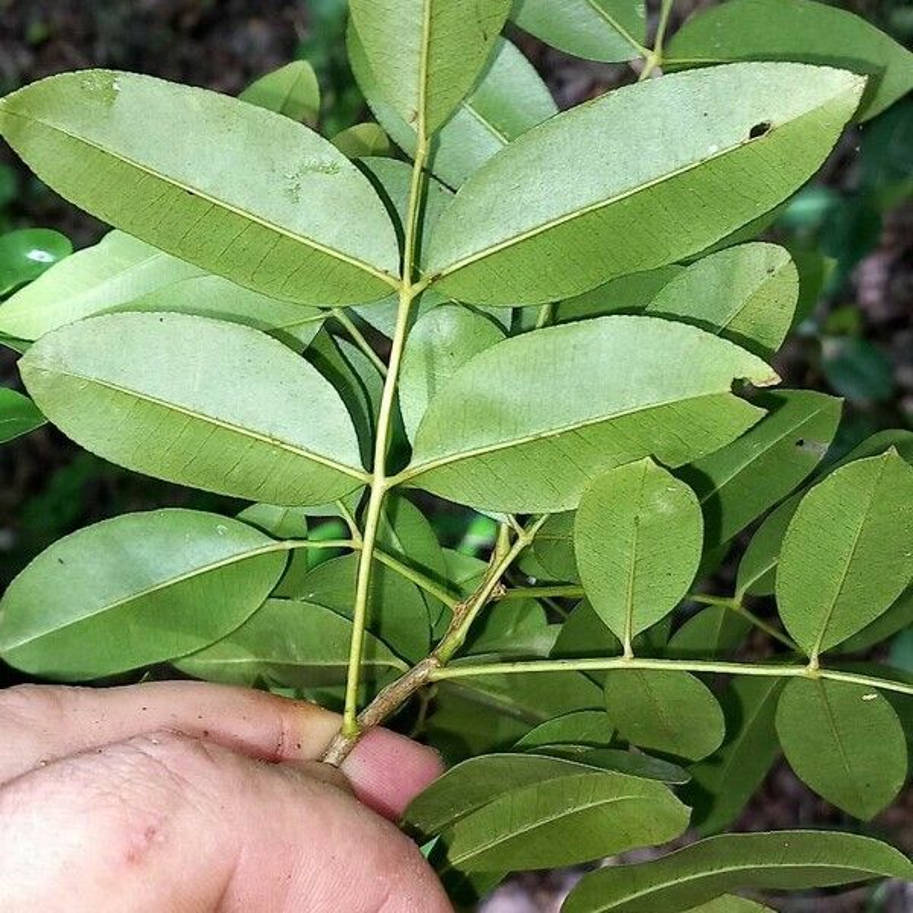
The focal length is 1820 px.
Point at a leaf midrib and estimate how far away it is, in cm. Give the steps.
Position in the image: (612, 198)
Edges: (429, 277), (843, 92)
Size in pixels = √((843 - 429)² + (277 - 92)²) = 453 px
True size ≈ 7.8 cm
Depth = focal length · true size / size in pixels = 1820 · 7.8 / 453 = 31.3 cm
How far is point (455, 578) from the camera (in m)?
0.371
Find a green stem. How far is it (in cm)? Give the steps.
Position in the image: (379, 449)
Edges: (347, 737), (420, 125)
Size in pixels = √((420 - 347)² + (737 - 125)²) = 616 px
True size ≈ 11.1 cm
Depth = focal length · true size / size in pixels = 1820 · 11.1 / 616 = 32.8 cm
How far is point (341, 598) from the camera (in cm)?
36.1
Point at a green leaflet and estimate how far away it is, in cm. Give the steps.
Position in the image: (636, 183)
Edges: (423, 268), (862, 82)
Size in pixels = √((862 - 423)² + (268 - 82)²) = 477 px
True size ≈ 7.9 cm
Depth = focal length · true size / size in pixels = 1820 · 7.9 / 477 = 30.1 cm
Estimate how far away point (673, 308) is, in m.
0.316
